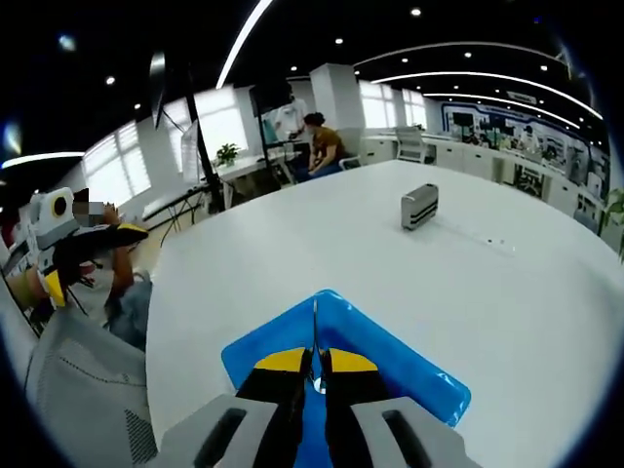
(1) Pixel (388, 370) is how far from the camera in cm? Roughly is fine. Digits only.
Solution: 15
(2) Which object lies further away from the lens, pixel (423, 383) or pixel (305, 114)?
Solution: pixel (305, 114)
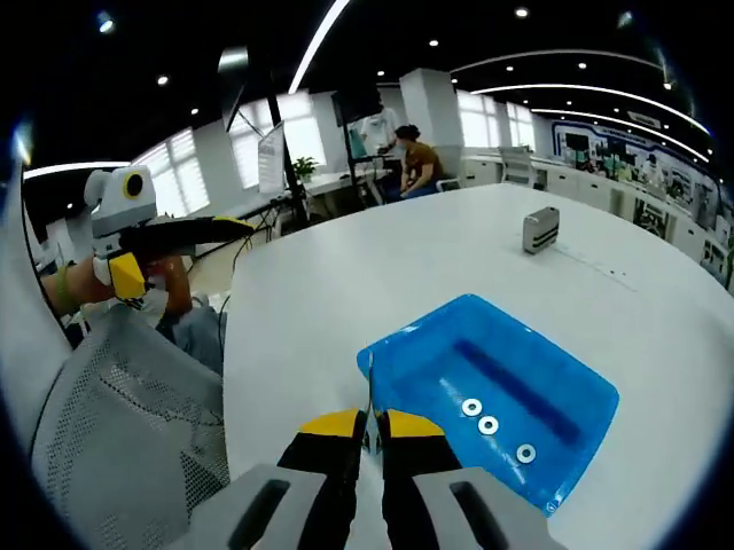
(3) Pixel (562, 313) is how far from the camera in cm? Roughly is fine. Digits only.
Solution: 22
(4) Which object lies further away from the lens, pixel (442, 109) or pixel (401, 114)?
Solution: pixel (401, 114)
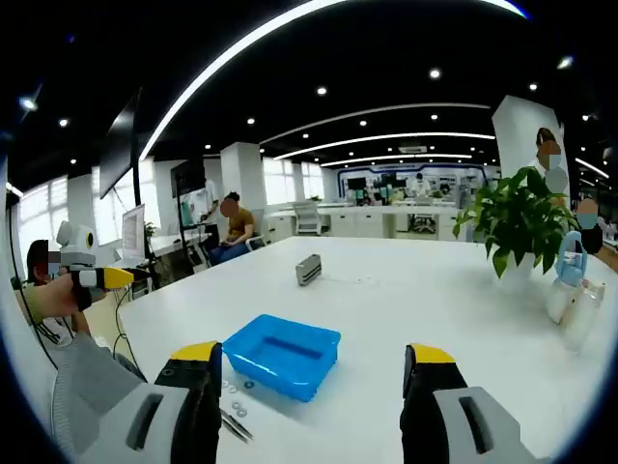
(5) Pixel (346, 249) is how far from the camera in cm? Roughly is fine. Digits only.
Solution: 94
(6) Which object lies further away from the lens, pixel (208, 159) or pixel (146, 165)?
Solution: pixel (208, 159)
